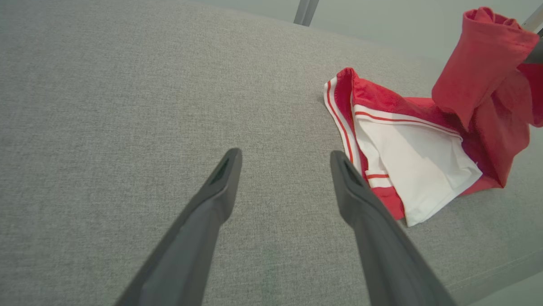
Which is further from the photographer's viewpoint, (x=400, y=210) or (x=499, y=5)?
(x=499, y=5)

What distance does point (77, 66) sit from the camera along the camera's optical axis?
0.203m

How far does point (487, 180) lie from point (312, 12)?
652mm

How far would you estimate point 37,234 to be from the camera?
0.131 metres

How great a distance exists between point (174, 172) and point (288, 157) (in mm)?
99

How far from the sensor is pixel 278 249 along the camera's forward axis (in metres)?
0.167

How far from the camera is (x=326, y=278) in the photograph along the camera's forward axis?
0.556 feet

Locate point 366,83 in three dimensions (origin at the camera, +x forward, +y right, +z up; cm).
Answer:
(23.6, 10.4, 7.6)

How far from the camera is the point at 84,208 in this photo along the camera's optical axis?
145mm

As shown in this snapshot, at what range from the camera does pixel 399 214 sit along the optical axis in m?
0.201

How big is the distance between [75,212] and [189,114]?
11.0 cm

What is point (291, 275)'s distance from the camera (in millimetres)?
163

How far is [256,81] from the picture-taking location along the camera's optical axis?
0.253 metres

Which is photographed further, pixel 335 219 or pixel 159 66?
pixel 159 66

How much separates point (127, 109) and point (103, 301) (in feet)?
0.467

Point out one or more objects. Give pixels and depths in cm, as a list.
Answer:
- garment (416, 147): 24.0 cm

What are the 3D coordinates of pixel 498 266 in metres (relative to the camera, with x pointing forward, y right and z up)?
(0.230, 0.255, -0.128)
